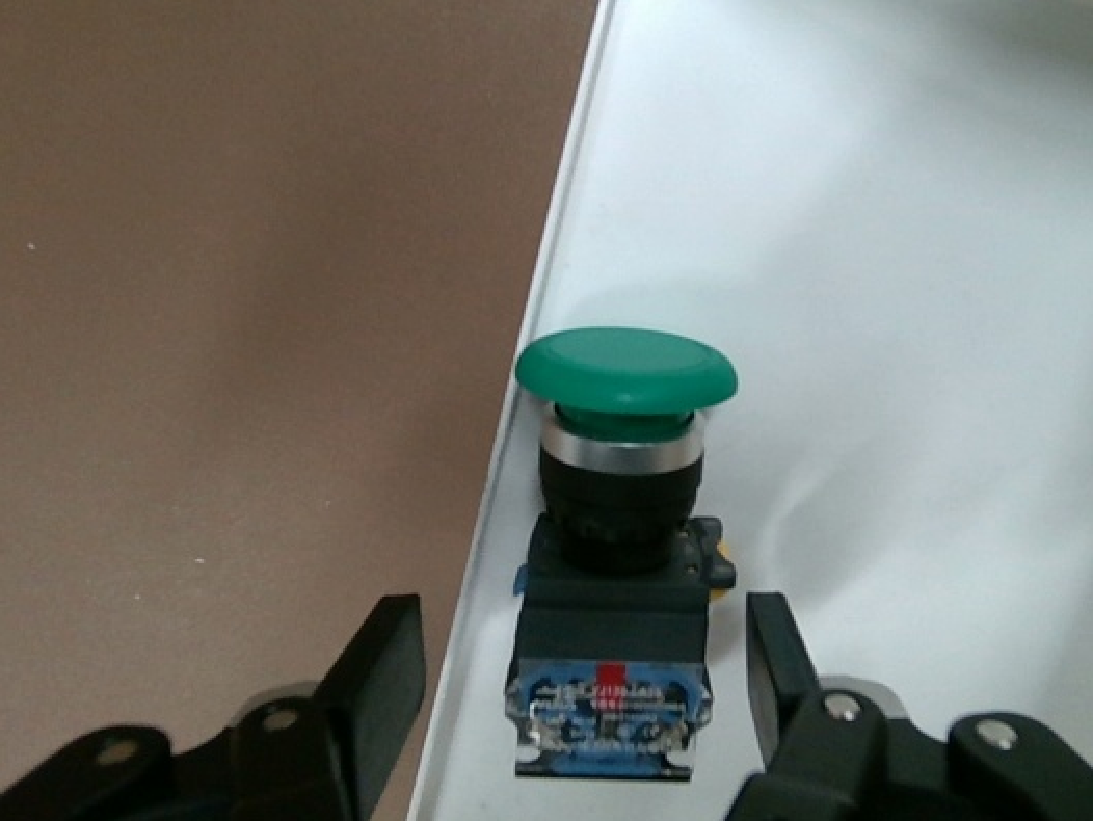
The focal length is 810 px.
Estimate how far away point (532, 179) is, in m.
0.235
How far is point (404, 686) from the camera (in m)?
0.144
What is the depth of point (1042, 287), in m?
0.157
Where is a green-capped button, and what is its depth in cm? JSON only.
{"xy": [603, 373], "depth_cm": 13.2}
